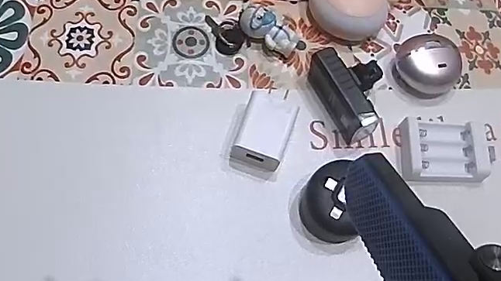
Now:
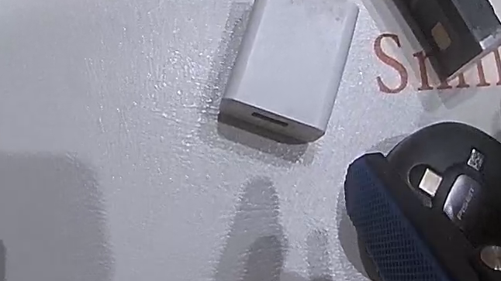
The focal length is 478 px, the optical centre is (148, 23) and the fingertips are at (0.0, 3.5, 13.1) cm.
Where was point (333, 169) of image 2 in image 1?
[286, 184]
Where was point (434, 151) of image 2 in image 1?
[332, 171]
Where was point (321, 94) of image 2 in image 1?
[278, 144]
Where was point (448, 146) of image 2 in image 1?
[340, 169]
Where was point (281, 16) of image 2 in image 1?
[260, 110]
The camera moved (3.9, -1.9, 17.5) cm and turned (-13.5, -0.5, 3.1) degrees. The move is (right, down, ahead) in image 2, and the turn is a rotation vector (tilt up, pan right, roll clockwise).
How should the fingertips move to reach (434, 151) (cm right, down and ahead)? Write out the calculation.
In image 1: (332, 171)
Lens distortion: large, but it mostly cancels out here
Without the rotation = (332, 171) rotated by (13.5, 0.5, -3.1) degrees = (334, 45)
Disparity in y = 45 − 151 = -106 px
Pixels from centre = 45 − 23 = 22 px
Depth = (focal length × move down − pixels from centre × move ahead) / disparity = (478 × (-1.9) − 22 × 17.5) / (-106) = (-908.2 − 385) / (-106) = -1293.2 / (-106) = 12.2 cm
Right of the camera ≈ 8.6 cm
Down from the camera ≈ 3.9 cm
From the fingertips = (right, down, depth) − fingertips = (8.6, 3.9, 12.2) − (0.0, 3.5, 13.1) = (8.6, 0.4, -0.9) cm
Between the fingers? no
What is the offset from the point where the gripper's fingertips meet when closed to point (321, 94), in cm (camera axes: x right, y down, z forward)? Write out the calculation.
In image 1: (278, 144)
Lens distortion: too large to triangulate
Estimated depth ≈ 14.2 cm
Right of the camera ≈ 5.4 cm
Down from the camera ≈ 2.2 cm
From the fingertips = (right, down, depth) − fingertips = (5.4, 2.2, 14.2) − (0.0, 3.5, 13.1) = (5.4, -1.3, 1.1) cm
Between the fingers? no
